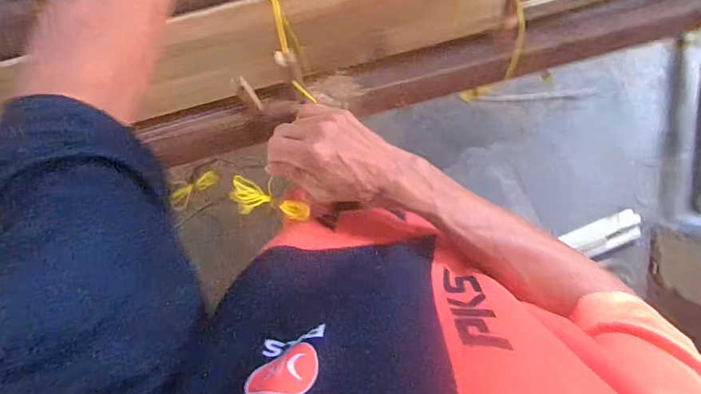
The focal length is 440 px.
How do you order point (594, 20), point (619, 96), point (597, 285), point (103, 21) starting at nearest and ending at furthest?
point (103, 21) → point (597, 285) → point (594, 20) → point (619, 96)

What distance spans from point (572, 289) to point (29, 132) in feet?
1.222

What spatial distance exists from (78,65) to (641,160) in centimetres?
142.9

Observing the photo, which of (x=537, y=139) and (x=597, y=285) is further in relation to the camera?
(x=537, y=139)

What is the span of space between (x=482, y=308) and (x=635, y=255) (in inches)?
48.92

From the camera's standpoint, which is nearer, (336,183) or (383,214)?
(336,183)

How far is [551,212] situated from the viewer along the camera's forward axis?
1.371 m

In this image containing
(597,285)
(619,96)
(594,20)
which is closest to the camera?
(597,285)

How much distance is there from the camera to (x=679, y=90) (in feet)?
3.853

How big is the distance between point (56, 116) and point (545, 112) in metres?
1.250

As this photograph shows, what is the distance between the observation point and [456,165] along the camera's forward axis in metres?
1.286

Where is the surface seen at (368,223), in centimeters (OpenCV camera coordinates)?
(1.7, 2.6, 42.2)

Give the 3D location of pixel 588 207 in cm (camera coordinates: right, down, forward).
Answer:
(72.2, 3.3, 134.6)

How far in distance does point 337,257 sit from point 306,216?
59 mm

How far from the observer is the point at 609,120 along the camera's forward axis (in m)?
1.260

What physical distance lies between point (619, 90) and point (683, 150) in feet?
0.826

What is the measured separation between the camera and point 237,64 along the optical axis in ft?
1.872

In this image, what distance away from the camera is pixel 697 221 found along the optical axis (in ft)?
3.757

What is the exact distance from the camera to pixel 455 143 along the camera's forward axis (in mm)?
1268

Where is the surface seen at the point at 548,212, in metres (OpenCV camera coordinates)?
(0.614, 0.048, 1.370)

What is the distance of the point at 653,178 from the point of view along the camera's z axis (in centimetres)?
128.0

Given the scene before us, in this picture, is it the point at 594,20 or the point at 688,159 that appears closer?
the point at 594,20

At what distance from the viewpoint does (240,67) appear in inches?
22.56
